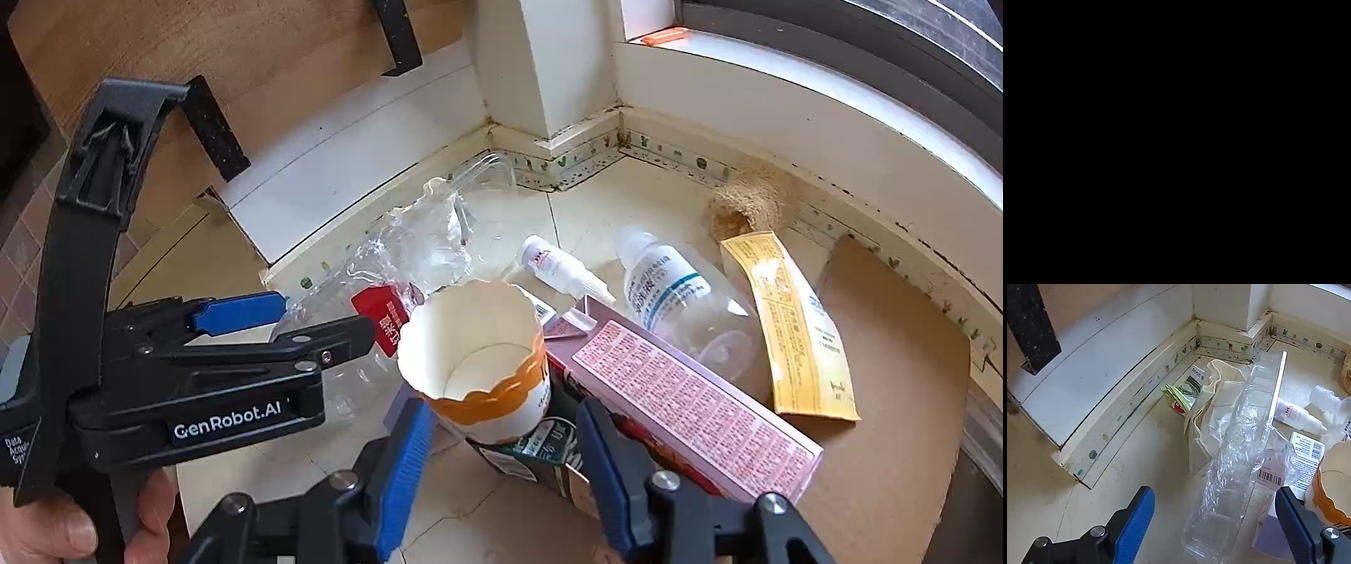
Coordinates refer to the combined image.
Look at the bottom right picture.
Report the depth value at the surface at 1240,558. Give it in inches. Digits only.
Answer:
5.9
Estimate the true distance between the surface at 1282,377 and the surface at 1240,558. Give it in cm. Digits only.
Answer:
23.5
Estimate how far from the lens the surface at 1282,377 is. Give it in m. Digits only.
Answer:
0.266
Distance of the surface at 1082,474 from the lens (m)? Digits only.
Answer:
0.212
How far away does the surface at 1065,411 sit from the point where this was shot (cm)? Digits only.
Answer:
18.5
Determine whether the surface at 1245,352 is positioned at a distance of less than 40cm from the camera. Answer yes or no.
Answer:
Yes.
